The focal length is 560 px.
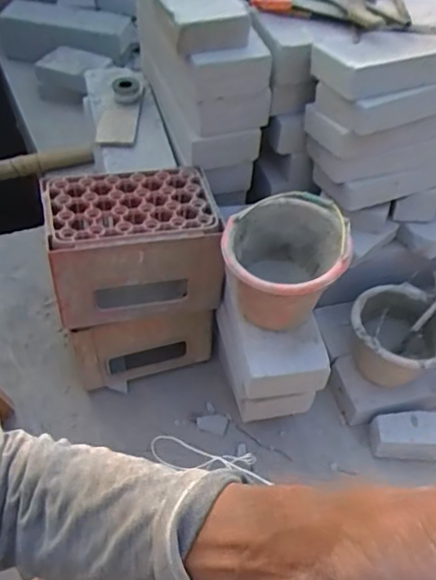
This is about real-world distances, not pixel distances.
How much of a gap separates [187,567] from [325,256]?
123.3 cm

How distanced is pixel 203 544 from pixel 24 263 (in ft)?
6.441

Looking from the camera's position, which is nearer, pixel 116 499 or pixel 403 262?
pixel 116 499

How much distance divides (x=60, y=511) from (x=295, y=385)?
110.4cm

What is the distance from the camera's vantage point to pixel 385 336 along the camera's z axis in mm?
1665

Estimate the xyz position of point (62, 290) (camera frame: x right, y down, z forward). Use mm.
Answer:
(-393, 3, 1421)

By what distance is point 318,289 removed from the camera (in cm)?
122.5

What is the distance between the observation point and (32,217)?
2.287 meters

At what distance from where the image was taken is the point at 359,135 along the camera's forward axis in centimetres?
149.4

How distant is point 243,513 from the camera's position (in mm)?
256

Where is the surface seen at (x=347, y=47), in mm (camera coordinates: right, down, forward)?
(337, -622, 1527)

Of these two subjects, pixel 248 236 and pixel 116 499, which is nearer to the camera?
pixel 116 499

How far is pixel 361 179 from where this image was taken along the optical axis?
156.4 centimetres

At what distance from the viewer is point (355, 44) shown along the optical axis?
4.991ft

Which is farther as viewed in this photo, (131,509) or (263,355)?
(263,355)

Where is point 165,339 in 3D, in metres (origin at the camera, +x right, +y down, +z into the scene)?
(-0.156, 0.152, 1.657)

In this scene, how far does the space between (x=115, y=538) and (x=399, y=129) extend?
147.7 centimetres

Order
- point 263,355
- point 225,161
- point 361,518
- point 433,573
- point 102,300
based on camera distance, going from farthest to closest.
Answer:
point 225,161, point 102,300, point 263,355, point 361,518, point 433,573

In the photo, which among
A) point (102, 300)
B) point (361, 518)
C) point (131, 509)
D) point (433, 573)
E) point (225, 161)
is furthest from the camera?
point (225, 161)

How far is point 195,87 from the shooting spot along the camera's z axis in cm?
151.7

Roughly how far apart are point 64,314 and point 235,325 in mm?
462

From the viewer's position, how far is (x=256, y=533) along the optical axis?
245 millimetres

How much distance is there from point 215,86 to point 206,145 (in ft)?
0.567
